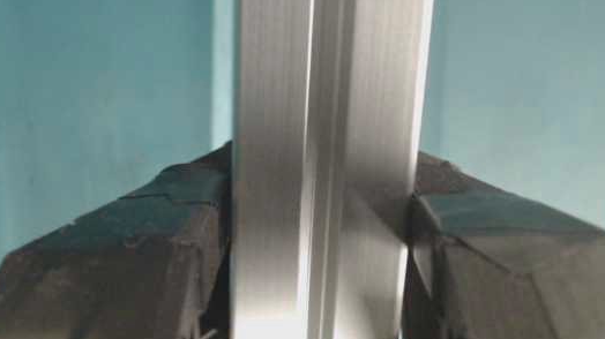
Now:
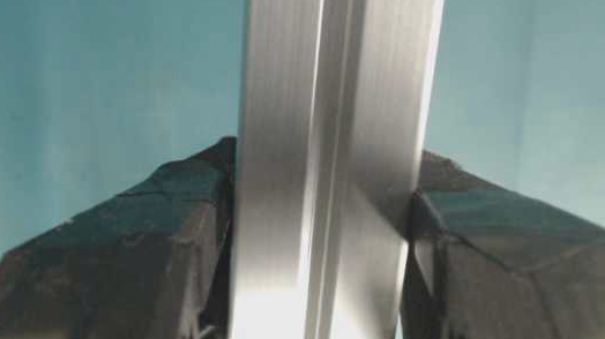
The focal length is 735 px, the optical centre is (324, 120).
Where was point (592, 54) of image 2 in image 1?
[499, 54]
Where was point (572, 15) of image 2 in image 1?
[478, 19]
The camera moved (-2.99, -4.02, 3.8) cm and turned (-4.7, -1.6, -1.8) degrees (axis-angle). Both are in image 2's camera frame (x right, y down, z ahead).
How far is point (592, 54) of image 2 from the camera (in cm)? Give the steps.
Same point in image 1: (499, 54)
Lens distortion: small
With the camera's turn undone = (499, 54) rotated by (4.7, 1.6, 1.8) degrees = (526, -2)
Parallax in x = 526 - 592 = -66 px
Pixels from centre = 526 - 324 = 202 px
Depth = (focal length * move right - pixels from centre * move ahead) / parallax = (735 * (-2.99) - 202 * 3.8) / (-66) = (-2197.65 - 767.6) / (-66) = -2965.25 / (-66) = 44.9 cm
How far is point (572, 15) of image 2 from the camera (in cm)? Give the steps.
Same point in image 1: (478, 19)
Lens distortion: small
With the camera's turn undone = (478, 19) rotated by (4.7, 1.6, 1.8) degrees = (506, -39)
Parallax in x = 506 - 572 = -66 px
Pixels from centre = 506 - 324 = 182 px
Depth = (focal length * move right - pixels from centre * move ahead) / parallax = (735 * (-2.99) - 182 * 3.8) / (-66) = (-2197.65 - 691.6) / (-66) = -2889.25 / (-66) = 43.8 cm
